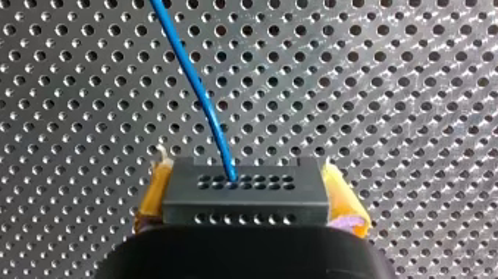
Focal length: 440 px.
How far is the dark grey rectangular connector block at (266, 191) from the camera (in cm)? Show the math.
Real size ≈ 3.9 cm
Edges: (166, 191), (325, 191)
Size in the image = 325 − 166 = 159 px
Distance = focal length × real size ÷ size in the image = 440 × 3.9 ÷ 159 = 10.8 cm
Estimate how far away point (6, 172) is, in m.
0.385
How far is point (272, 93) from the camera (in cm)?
34.9
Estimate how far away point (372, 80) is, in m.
0.344
